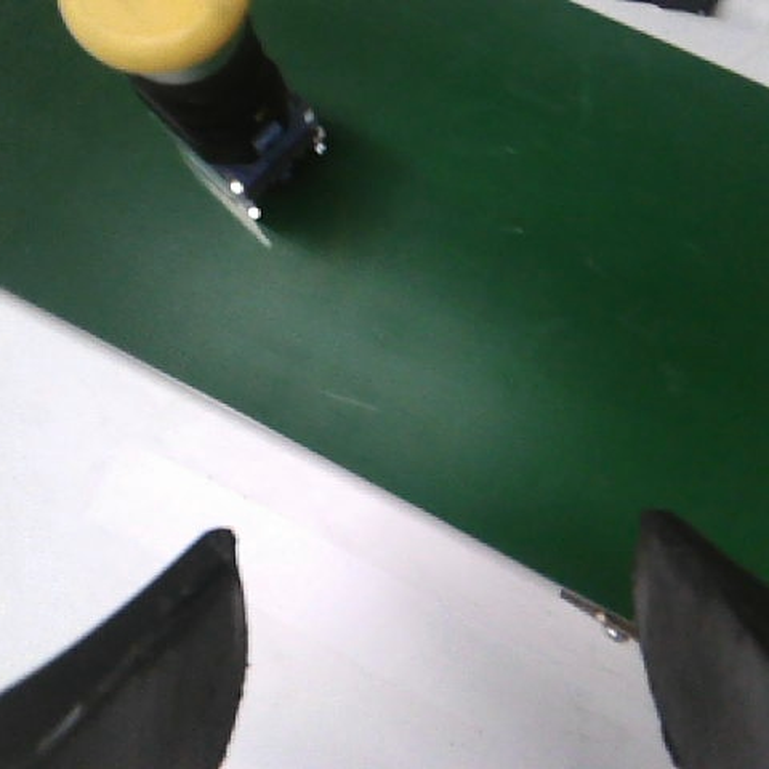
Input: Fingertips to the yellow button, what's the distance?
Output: about 4.5 inches
